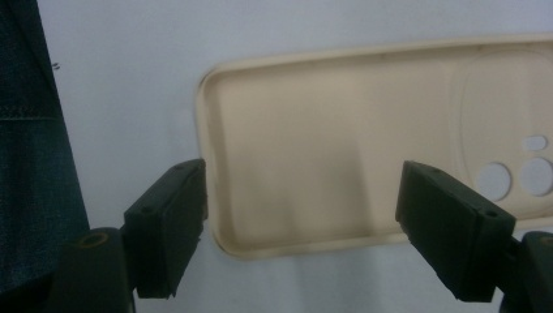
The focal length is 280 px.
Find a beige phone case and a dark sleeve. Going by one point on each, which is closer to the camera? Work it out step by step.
Beige phone case: at (326, 142), depth ≈ 12.8 cm
Dark sleeve: at (25, 131), depth ≈ 17.2 cm
Comparison: 12.8 < 17.2
Answer: beige phone case
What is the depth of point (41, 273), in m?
0.165
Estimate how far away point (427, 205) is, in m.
0.079
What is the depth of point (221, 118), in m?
0.125
